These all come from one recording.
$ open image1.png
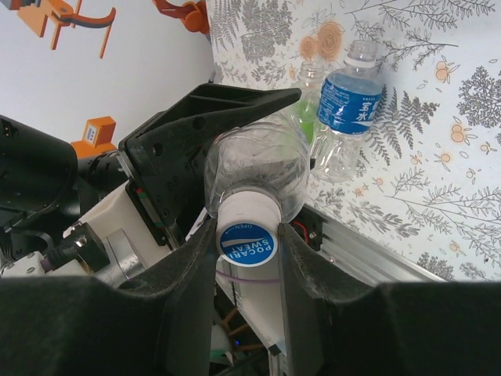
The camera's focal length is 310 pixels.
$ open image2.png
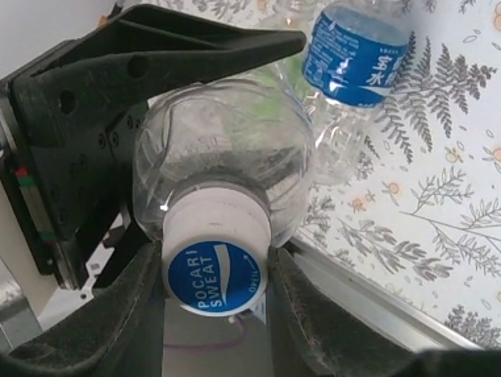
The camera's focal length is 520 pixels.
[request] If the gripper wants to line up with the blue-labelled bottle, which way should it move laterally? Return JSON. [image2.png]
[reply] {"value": "right"}
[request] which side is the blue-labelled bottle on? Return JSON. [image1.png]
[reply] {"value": "right"}
